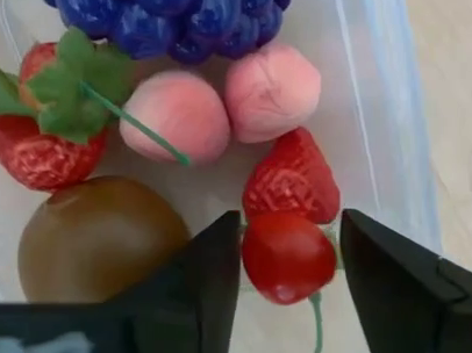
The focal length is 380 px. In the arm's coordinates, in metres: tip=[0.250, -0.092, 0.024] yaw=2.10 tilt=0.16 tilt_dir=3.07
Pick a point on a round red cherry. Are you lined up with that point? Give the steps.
Round red cherry: at (287, 254)
Spot straight below the gripper: (289, 225)
Error right in the picture ≈ -0.002 m
Error up in the picture ≈ -0.002 m
Picture right, in the arm's axes = (cos(yaw), sin(yaw)) = (cos(2.10), sin(2.10)) = (-0.505, 0.863)
Picture up, in the arm's axes = (-sin(yaw), cos(yaw)) = (-0.863, -0.505)
Move = error right × picture right + error up × picture up = -0.002 × (-0.505, 0.863) + (-0.002) × (-0.863, -0.505) = (0.003, -0.001) m
New position = tip + move = (0.250, -0.092) + (0.003, -0.001) = (0.253, -0.093) m
Length of the move = √(0.003² + (-0.001)²) = 0.003 m
Lined up (within 0.02 m)? 0.003 < 0.02, so yes
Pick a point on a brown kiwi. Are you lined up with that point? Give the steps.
Brown kiwi: at (102, 242)
Spot straight below the gripper: (289, 225)
Error right in the picture ≈ -0.051 m
Error up in the picture ≈ 0.001 m
Picture right, in the arm's axes = (cos(yaw), sin(yaw)) = (cos(2.10), sin(2.10)) = (-0.505, 0.863)
Picture up, in the arm's axes = (-sin(yaw), cos(yaw)) = (-0.863, -0.505)
Move = error right × picture right + error up × picture up = -0.051 × (-0.505, 0.863) + 0.001 × (-0.863, -0.505) = (0.025, -0.045) m
New position = tip + move = (0.250, -0.092) + (0.025, -0.045) = (0.275, -0.137) m
Length of the move = √(0.025² + (-0.045)²) = 0.051 m
Lined up (within 0.02 m)? 0.051 ≥ 0.02, so no
